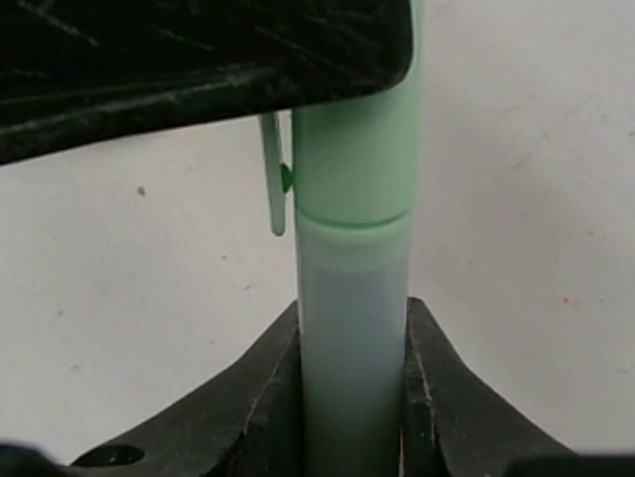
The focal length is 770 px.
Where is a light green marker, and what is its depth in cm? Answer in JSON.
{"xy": [354, 147], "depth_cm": 8.3}
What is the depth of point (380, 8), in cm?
6.9
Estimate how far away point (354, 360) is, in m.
0.102
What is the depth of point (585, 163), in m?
0.400
